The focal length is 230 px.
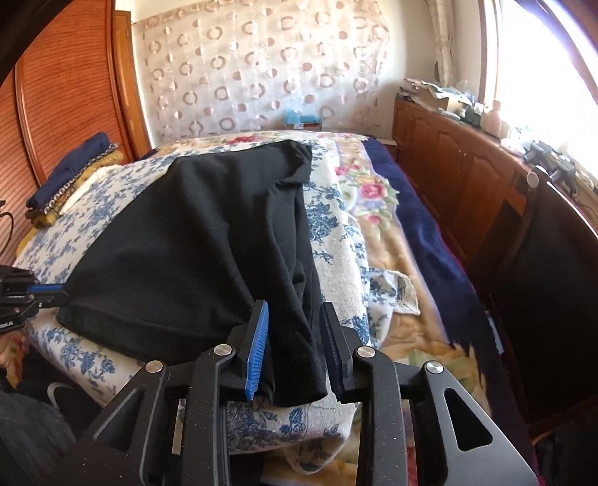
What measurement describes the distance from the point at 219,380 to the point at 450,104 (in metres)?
1.722

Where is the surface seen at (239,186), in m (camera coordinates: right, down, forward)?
(-0.052, -0.058, 0.209)

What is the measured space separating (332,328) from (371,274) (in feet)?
1.302

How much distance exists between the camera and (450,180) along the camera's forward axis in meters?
1.097

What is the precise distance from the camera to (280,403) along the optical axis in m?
0.106

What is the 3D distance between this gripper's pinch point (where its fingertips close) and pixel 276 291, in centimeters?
1.6

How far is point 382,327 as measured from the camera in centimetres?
36.9

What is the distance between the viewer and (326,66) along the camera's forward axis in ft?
4.912

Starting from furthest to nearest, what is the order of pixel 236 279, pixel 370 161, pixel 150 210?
1. pixel 370 161
2. pixel 150 210
3. pixel 236 279

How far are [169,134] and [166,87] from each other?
0.520m

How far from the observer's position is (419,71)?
1413 mm

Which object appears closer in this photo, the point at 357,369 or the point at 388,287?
the point at 357,369

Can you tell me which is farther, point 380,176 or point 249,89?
point 249,89

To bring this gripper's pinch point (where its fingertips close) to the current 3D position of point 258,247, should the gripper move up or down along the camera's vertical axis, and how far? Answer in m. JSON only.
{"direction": "up", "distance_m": 0.036}

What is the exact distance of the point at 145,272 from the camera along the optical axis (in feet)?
0.487

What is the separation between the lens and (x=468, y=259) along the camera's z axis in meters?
0.970

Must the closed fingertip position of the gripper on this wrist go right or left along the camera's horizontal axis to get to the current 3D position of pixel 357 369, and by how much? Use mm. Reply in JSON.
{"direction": "right", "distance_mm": 21}

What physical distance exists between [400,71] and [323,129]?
968 millimetres

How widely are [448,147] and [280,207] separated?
1.394 meters

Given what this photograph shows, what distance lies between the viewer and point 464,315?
0.377 m

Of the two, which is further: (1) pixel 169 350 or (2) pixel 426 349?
(2) pixel 426 349

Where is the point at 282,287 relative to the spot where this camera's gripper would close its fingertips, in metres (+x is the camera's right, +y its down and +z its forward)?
(-0.008, -0.014, 0.002)

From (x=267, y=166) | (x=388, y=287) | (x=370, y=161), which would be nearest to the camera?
(x=267, y=166)

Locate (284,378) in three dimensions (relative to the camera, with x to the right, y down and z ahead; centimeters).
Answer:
(-0.5, 6.9, 10.6)

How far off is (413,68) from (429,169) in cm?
111.4

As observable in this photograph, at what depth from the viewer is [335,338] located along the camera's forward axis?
0.279 ft

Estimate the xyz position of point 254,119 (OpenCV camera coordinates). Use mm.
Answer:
(-369, -1184, 1871)
